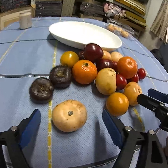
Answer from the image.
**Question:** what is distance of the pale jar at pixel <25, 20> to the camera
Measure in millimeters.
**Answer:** 279 mm.

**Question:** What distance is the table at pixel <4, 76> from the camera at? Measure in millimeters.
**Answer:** 139 mm.

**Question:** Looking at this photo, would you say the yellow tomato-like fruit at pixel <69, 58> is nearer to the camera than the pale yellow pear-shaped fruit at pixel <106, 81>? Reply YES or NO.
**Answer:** NO.

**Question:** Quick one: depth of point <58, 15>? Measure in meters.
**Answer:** 1.034 m.

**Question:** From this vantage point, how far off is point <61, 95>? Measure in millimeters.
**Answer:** 148 mm.

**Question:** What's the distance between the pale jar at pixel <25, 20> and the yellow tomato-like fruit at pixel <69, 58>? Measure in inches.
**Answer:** 14.1 in.

